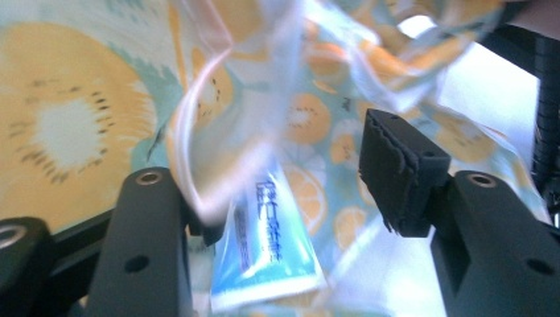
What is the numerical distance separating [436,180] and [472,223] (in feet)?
0.064

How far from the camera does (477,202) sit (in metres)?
0.065

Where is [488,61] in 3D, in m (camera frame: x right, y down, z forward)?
(0.235, -0.110, 0.322)

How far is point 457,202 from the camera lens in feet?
0.227

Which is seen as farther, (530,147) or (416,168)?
(530,147)

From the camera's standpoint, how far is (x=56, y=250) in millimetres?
65

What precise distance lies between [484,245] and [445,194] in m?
0.022

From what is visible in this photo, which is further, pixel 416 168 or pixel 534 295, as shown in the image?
pixel 416 168

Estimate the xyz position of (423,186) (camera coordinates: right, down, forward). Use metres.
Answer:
(0.040, 0.008, 0.079)

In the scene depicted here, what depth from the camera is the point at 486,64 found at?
32.0 cm

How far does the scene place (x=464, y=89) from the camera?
292 millimetres

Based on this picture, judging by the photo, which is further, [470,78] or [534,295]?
[470,78]

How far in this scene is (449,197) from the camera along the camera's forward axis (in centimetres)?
7.4

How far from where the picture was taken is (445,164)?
79 mm

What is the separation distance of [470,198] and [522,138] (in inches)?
11.04

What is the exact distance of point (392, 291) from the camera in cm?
17.1

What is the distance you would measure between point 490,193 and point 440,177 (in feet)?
0.040
